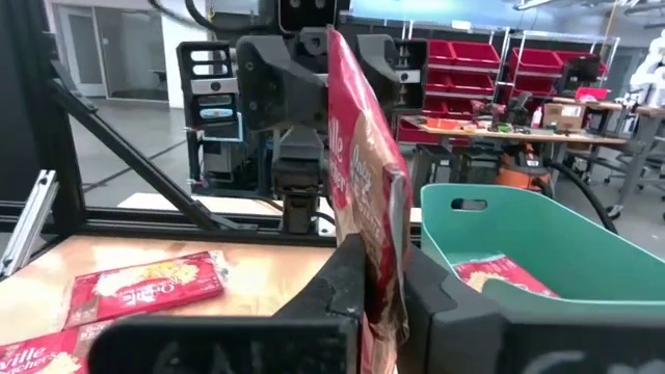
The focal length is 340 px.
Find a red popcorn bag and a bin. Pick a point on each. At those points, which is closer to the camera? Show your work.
Red popcorn bag: at (151, 287), depth ≈ 39.9 cm
Bin: at (476, 55), depth ≈ 366.8 cm
Comparison: 39.9 < 366.8
Closer: red popcorn bag
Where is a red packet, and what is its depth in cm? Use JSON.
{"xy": [52, 353], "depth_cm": 30.1}
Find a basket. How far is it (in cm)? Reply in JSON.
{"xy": [604, 274], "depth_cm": 37.6}
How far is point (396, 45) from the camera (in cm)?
26.5
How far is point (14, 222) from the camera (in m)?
0.52
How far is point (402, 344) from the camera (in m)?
0.07
